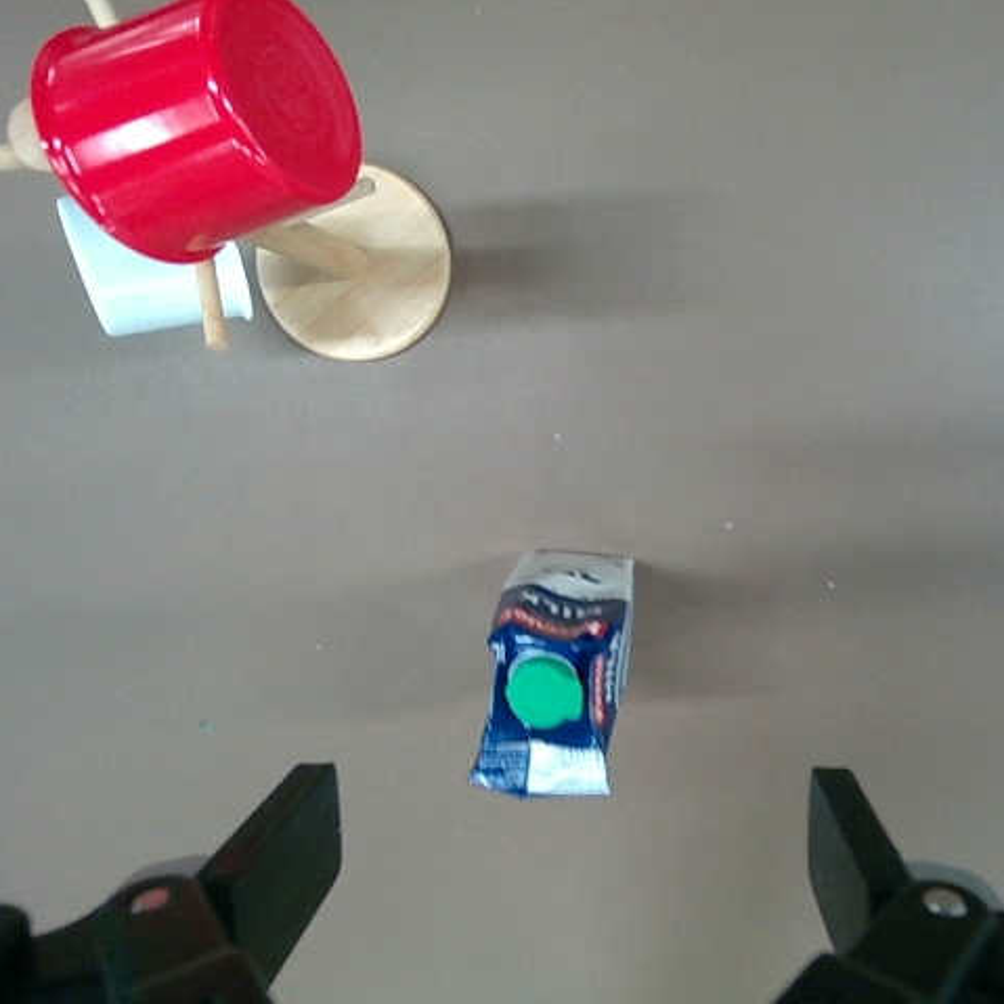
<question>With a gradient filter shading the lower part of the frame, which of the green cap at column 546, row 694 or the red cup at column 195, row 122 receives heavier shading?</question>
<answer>the green cap</answer>
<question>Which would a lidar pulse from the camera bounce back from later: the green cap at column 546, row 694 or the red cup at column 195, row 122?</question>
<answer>the green cap</answer>
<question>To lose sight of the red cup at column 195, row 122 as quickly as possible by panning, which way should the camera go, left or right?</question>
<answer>right</answer>
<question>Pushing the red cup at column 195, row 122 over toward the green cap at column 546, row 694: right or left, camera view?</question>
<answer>right</answer>
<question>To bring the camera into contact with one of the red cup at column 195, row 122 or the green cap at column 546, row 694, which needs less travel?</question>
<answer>the red cup</answer>
